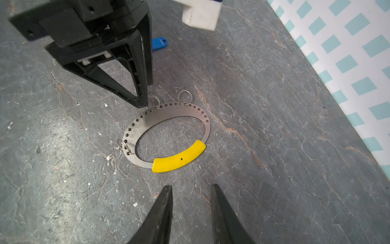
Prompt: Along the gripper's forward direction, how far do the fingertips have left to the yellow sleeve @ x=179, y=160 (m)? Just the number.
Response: 0.084

